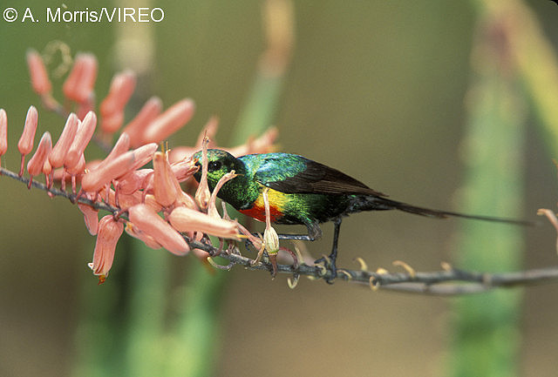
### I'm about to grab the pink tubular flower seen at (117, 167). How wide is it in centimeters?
About 0.9 cm

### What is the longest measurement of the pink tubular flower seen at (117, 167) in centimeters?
About 3.2 cm

